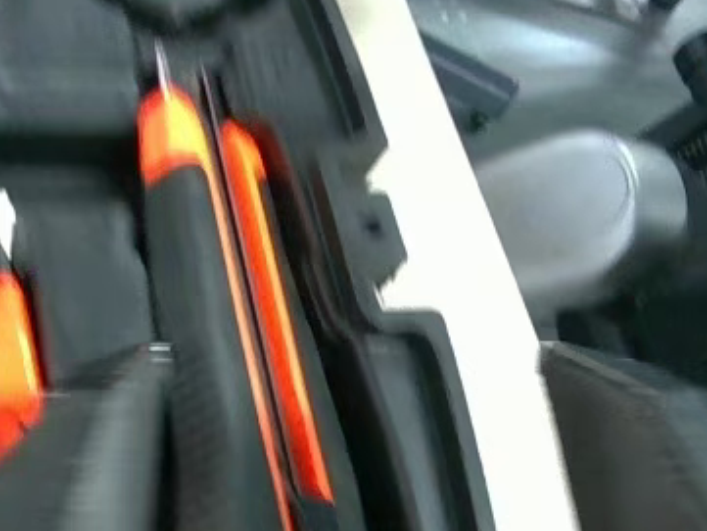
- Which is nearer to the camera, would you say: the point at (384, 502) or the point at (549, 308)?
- the point at (384, 502)
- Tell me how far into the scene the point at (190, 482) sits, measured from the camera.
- 111 millimetres
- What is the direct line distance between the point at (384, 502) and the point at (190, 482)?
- 41 millimetres
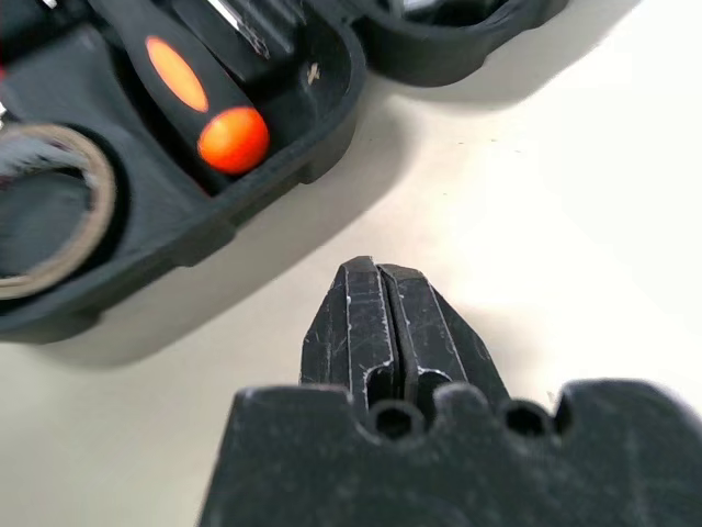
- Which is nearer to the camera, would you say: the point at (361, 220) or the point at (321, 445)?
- the point at (321, 445)
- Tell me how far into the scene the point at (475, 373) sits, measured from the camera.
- 63 millimetres
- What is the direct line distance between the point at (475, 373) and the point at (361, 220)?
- 83 millimetres
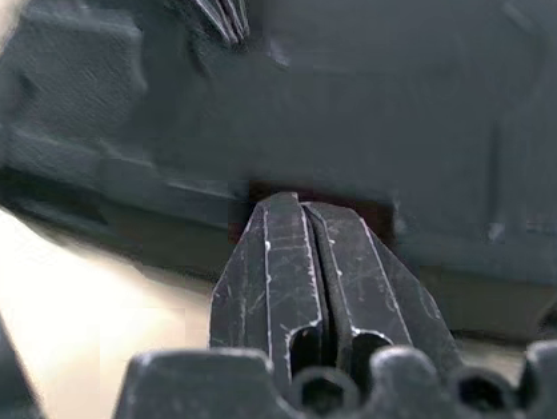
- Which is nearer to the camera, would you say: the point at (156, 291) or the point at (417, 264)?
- the point at (417, 264)
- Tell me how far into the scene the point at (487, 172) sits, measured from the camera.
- 121 millimetres
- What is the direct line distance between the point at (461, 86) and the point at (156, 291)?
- 114 millimetres
